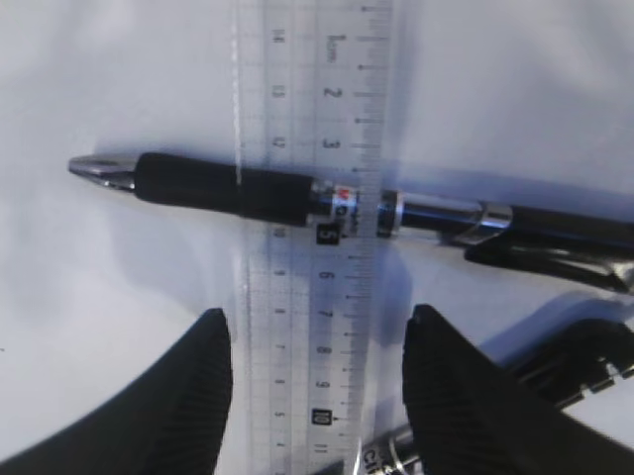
### Find the depth of the surface at x=539, y=399. Reply in plain English.
The scene depth at the surface at x=539, y=399 is 78 mm.

### Let me know the depth of the black pen @ x=298, y=194. Reply in plain English.
The distance between the lens and the black pen @ x=298, y=194 is 107 mm.

### camera to the surface at x=283, y=261 distance pls
Reply in plain English.
In this image, the depth of the surface at x=283, y=261 is roughly 116 mm.

### How much is the distance from the black pen @ x=298, y=194 to the surface at x=528, y=288? Reply in plain English.
Taking depth into account, the black pen @ x=298, y=194 and the surface at x=528, y=288 are 61 mm apart.

### Say how far the surface at x=419, y=165 is from the surface at x=539, y=399. Reply in plain English.
Measured in 3D, the distance from the surface at x=419, y=165 to the surface at x=539, y=399 is 53 mm.

